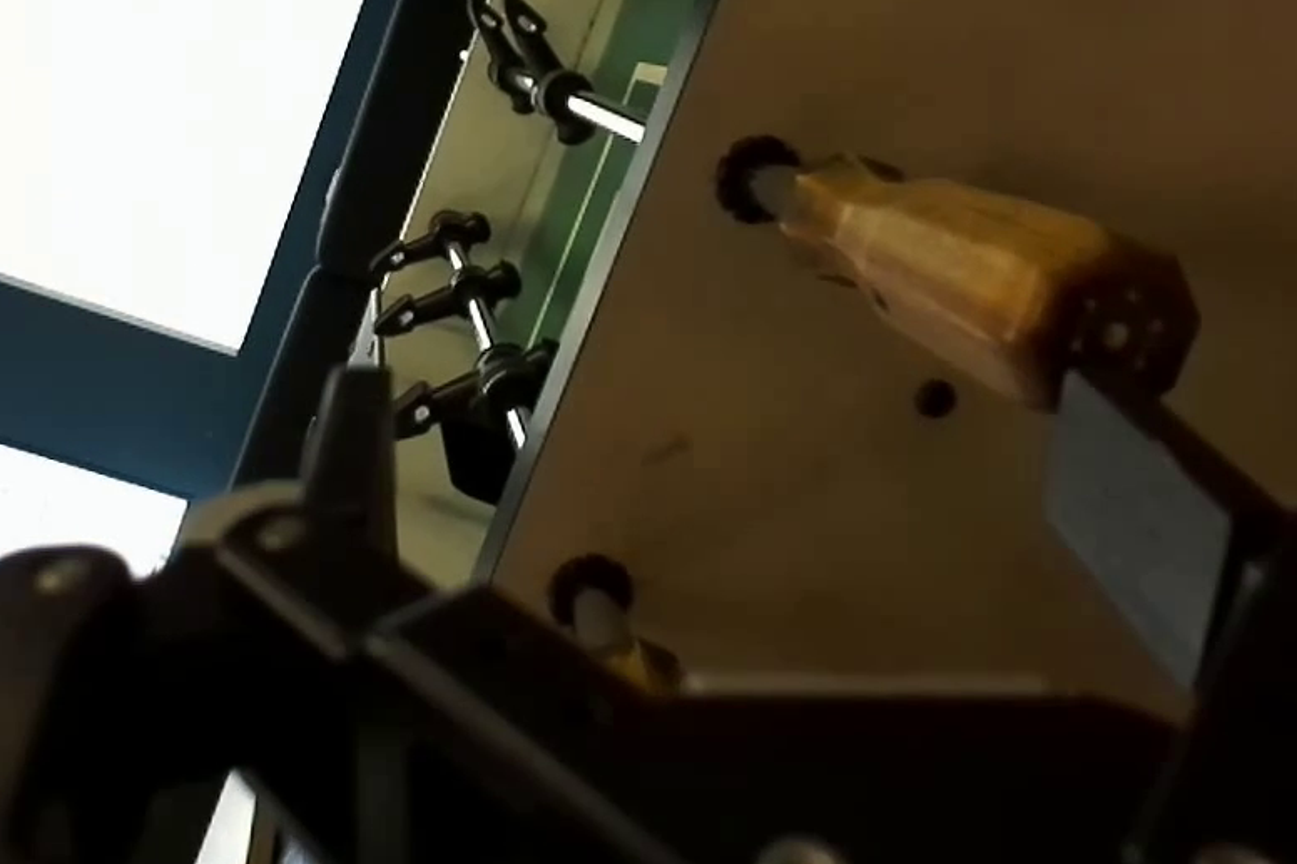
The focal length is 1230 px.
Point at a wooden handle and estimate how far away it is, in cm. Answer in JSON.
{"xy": [1018, 289], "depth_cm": 20.6}
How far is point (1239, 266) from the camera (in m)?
0.410
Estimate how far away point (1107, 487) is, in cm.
14.6
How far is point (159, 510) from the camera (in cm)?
423.7
